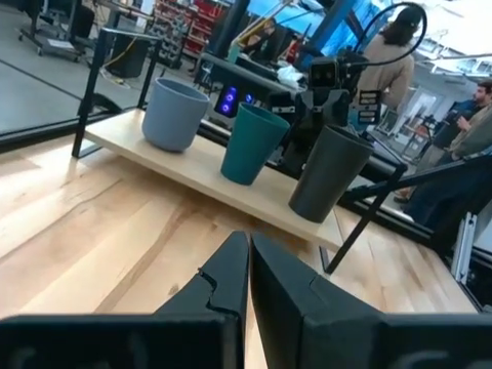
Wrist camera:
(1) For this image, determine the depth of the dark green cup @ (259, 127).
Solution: It's about 19.5 in away.
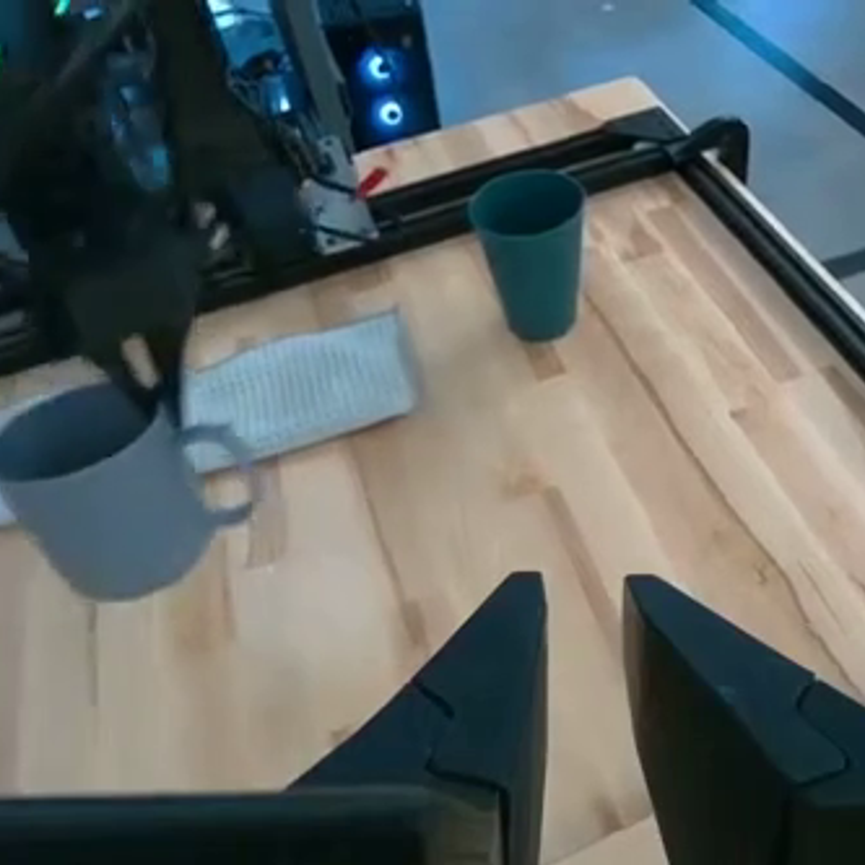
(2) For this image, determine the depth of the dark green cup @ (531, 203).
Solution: It's about 24.2 in away.
